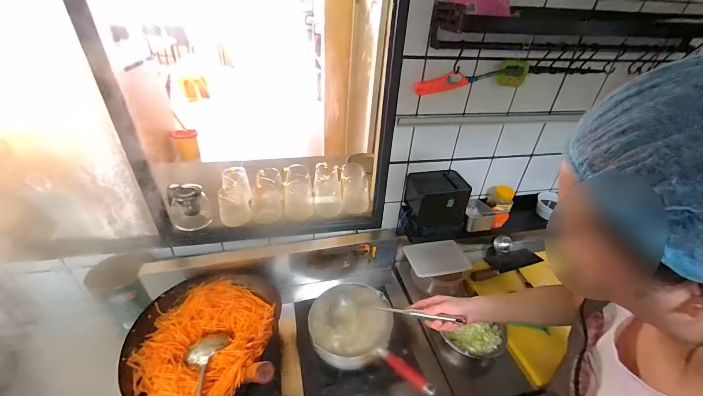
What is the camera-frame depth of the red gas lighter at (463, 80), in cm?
77.5
